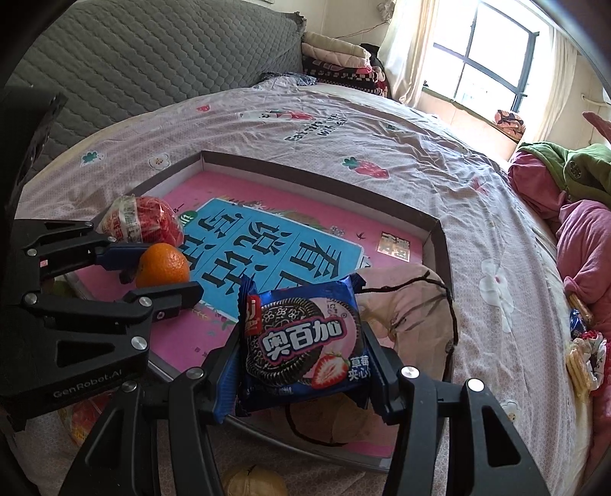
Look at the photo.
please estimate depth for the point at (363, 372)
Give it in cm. 8.5 cm
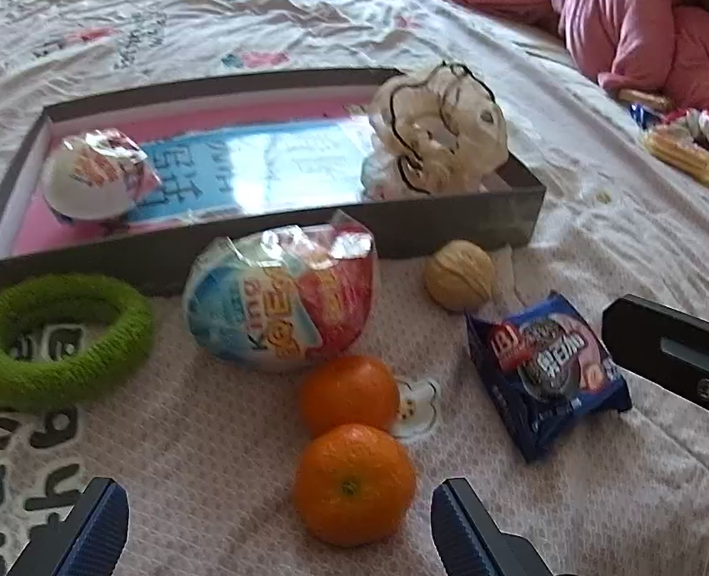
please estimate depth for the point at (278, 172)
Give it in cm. 31.9 cm
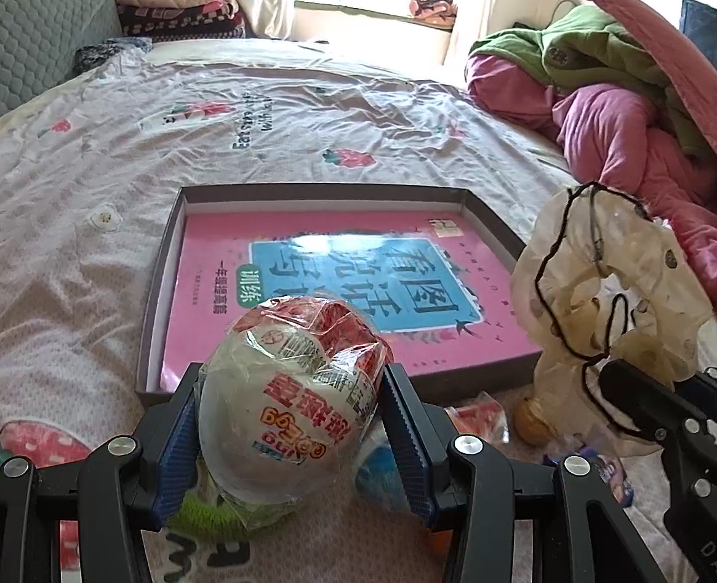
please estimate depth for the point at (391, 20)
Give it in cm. 238.2 cm
